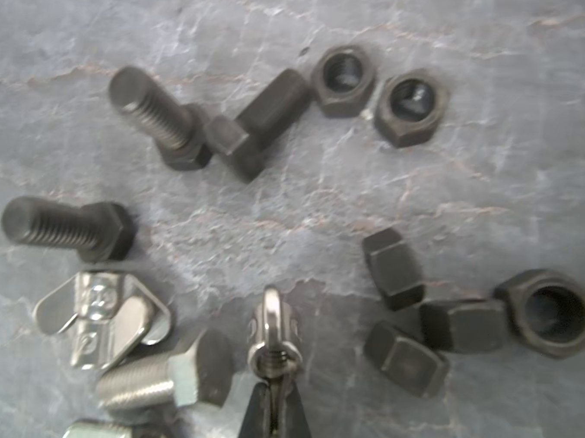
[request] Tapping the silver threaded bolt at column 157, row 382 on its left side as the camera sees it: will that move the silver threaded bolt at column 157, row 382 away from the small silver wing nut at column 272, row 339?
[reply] no
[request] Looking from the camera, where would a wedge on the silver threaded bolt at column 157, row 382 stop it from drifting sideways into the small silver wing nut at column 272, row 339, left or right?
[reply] right
